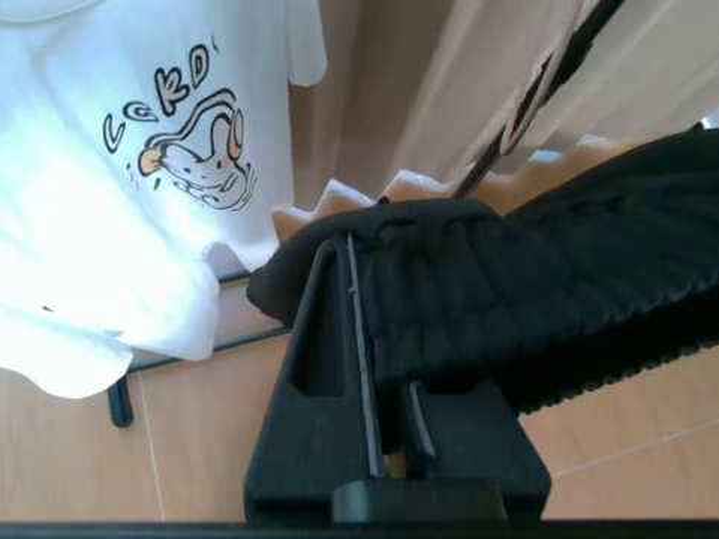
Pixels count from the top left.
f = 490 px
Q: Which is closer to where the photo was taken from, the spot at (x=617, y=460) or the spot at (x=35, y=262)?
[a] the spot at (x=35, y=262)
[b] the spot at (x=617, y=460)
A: [a]
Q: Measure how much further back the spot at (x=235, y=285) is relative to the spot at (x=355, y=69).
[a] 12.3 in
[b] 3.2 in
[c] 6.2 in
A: [a]
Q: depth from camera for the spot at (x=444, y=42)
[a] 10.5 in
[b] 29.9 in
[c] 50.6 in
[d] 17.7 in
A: [b]
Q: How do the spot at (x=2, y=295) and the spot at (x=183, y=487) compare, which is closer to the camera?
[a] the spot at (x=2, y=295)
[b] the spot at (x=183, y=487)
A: [a]
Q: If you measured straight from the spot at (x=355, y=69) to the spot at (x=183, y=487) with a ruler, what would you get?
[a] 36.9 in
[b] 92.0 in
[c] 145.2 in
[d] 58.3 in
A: [a]
